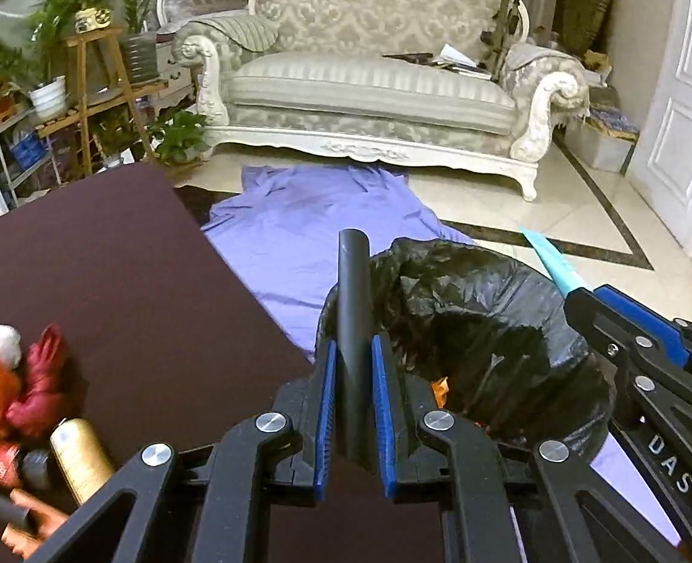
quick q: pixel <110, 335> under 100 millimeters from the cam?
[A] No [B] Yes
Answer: A
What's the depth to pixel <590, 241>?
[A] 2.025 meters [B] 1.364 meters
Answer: B
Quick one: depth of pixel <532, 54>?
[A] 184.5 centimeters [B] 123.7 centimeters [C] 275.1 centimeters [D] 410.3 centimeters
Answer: B
